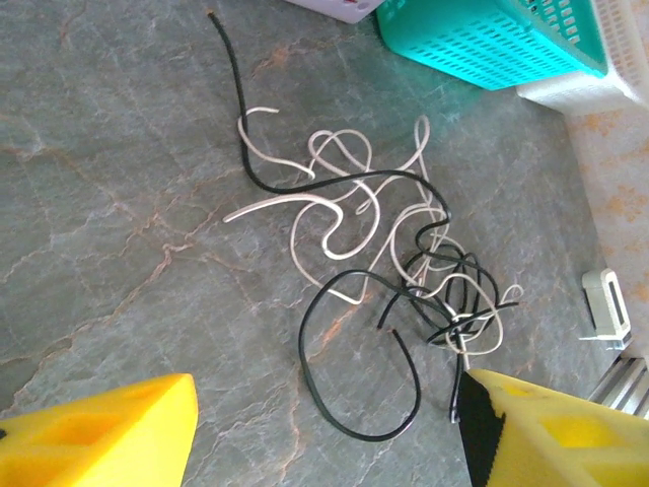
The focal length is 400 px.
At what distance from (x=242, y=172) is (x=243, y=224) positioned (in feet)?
0.098

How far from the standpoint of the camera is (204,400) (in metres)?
0.185

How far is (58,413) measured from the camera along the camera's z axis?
73 mm

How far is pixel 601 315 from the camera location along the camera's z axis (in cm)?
51.3

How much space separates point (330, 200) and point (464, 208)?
168 mm

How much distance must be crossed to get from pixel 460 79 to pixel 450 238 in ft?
0.626

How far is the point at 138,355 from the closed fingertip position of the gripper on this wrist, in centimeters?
11.1

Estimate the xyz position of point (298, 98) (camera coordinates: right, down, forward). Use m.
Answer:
(-0.014, -0.096, 0.262)

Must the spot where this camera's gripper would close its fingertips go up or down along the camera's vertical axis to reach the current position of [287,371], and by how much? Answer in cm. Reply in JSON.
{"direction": "down", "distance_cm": 3.4}

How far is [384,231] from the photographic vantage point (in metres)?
0.290

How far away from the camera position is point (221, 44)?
0.759 ft

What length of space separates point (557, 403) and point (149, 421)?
0.245ft

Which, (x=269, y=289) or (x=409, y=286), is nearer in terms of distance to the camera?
(x=269, y=289)

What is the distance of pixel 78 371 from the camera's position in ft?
0.510

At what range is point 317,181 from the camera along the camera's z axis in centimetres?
25.9

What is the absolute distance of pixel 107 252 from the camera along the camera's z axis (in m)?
0.171

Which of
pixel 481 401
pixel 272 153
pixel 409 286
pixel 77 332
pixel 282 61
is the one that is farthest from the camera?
pixel 409 286

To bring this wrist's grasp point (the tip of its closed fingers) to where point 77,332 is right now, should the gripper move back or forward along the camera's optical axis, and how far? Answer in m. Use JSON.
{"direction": "forward", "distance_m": 0.065}

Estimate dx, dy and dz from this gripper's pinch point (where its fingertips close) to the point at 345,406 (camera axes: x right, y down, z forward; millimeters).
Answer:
(14, 61, 142)

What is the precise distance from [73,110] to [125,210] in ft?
0.160

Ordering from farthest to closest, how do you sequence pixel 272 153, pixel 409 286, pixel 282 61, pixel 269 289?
pixel 409 286 > pixel 282 61 > pixel 272 153 > pixel 269 289

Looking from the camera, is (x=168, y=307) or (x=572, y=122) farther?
(x=572, y=122)

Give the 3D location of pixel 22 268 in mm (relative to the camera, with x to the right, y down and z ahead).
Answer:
(-114, 9, 151)

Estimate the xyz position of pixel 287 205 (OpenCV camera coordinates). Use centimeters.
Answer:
(-1.9, -2.3, 23.9)

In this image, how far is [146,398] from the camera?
3.06 inches

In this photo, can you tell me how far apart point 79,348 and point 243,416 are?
0.082m

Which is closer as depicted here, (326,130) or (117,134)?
(117,134)
